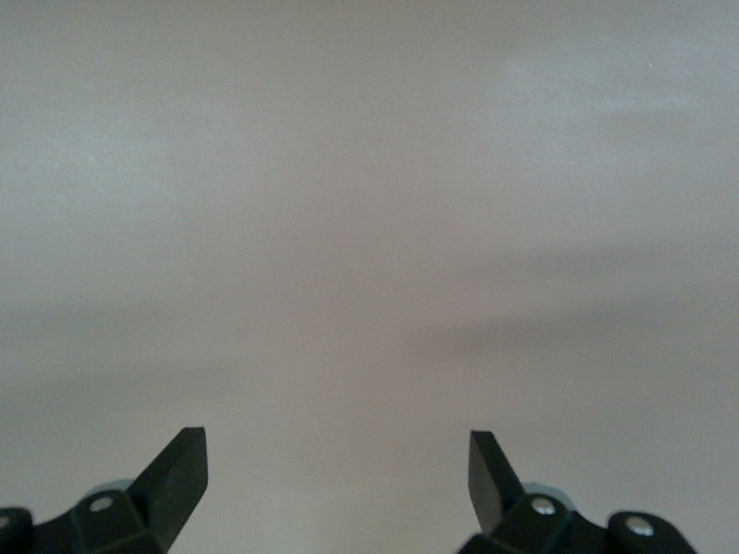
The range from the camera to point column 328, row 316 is 48.2cm.
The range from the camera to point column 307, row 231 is 46.7cm.
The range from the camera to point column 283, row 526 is 52.0cm.
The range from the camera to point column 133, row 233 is 46.1cm.
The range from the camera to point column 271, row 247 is 46.9cm.
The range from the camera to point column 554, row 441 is 51.3cm.
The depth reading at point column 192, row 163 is 45.3cm.
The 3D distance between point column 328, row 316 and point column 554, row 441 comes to 29.8cm.
